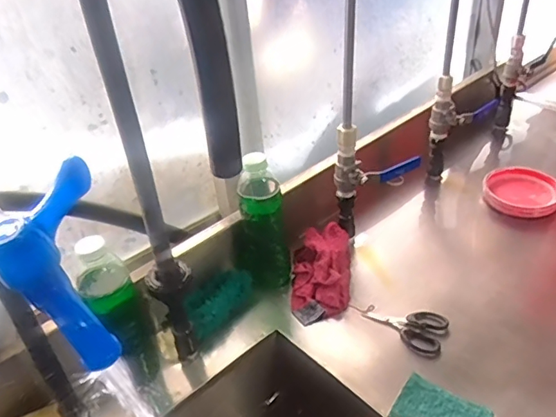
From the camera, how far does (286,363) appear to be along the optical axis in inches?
31.32

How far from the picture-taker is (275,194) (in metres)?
0.666

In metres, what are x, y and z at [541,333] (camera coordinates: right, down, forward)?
(0.338, 0.161, 0.647)

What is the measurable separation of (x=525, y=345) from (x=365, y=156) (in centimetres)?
43.8

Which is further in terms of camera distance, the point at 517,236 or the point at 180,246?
the point at 517,236

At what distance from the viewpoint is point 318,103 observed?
0.893 metres

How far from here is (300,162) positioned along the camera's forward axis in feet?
2.977

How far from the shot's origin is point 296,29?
0.781 m

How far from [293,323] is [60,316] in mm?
465

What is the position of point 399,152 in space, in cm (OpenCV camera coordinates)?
(22.3, -10.2, 92.7)

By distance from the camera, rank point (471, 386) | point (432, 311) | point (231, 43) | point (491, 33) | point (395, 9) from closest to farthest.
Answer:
point (471, 386)
point (432, 311)
point (231, 43)
point (395, 9)
point (491, 33)

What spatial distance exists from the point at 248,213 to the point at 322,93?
1.054ft

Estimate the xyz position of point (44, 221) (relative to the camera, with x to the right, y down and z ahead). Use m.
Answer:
(-0.119, 0.007, 0.255)

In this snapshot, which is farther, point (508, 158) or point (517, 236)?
point (508, 158)

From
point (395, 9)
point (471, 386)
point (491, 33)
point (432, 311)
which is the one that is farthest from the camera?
point (491, 33)

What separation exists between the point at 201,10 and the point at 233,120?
62 mm

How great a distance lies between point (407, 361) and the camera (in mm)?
620

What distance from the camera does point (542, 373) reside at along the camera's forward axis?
0.600 m

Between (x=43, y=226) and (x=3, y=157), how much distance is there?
0.423 m

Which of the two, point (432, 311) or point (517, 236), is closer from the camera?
point (432, 311)

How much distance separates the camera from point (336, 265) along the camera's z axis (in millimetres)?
722

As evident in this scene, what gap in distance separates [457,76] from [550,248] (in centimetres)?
52.2

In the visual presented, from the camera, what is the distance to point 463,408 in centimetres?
54.1
